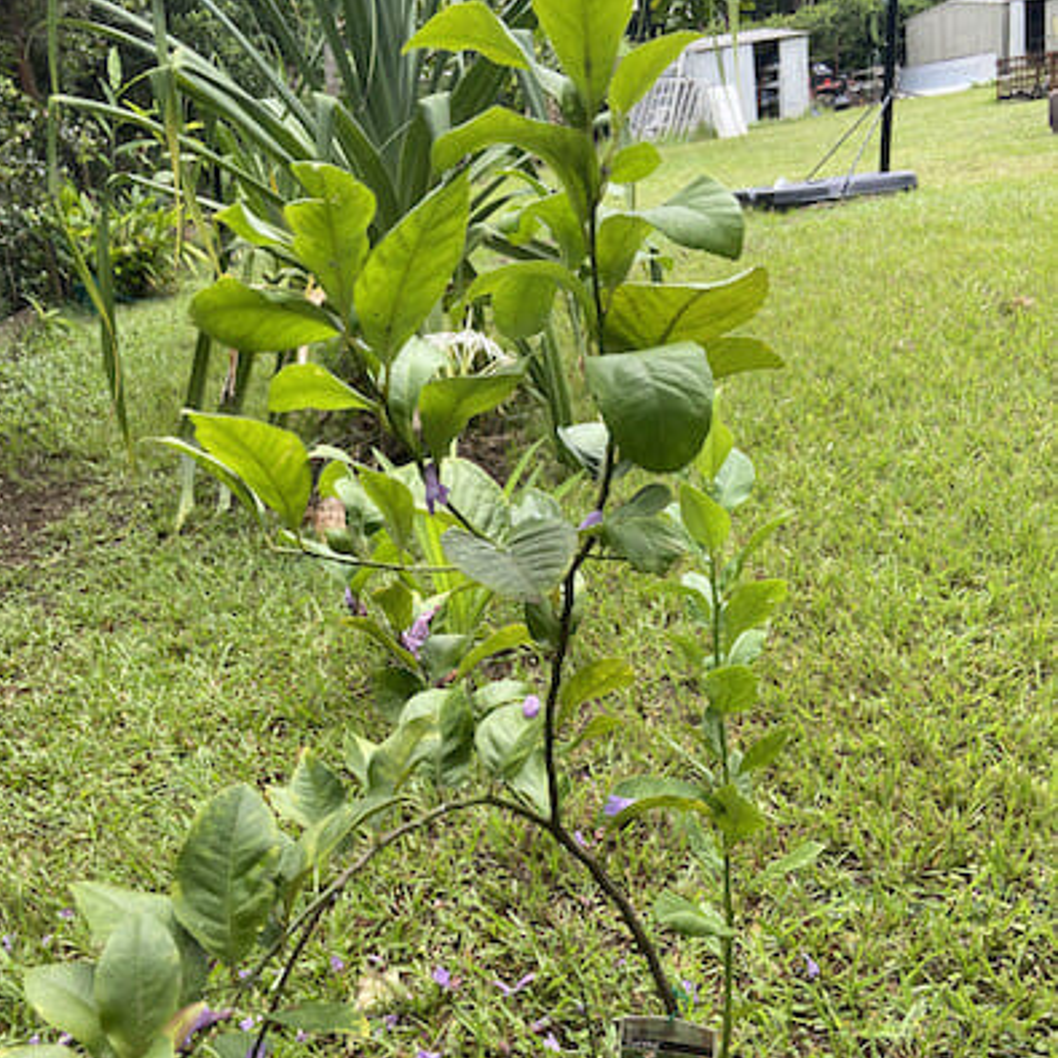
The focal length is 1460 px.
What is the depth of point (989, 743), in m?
1.900
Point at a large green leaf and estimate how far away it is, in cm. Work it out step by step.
Location: (229, 874)
Edge pixels: (215, 957), (239, 786)
Apparent size = √((239 − 215)² + (957 − 786)²) = 173 px
Actual size ≈ 12.1 cm
Depth = focal length × actual size / apparent size = 1460 × 12.1 / 173 = 102.1 cm
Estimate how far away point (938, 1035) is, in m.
1.537
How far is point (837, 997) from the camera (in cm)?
159.3
